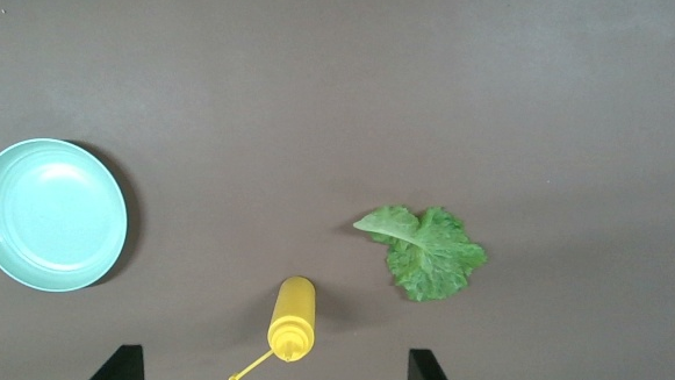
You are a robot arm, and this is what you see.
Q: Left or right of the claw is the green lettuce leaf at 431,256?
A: Right.
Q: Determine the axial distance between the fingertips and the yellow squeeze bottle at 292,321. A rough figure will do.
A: About 28cm.
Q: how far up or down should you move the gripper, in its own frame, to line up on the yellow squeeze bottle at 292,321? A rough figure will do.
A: 10cm down.
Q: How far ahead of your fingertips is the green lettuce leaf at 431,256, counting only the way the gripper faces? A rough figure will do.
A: About 39cm.
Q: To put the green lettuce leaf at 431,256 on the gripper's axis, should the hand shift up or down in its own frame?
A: Down.
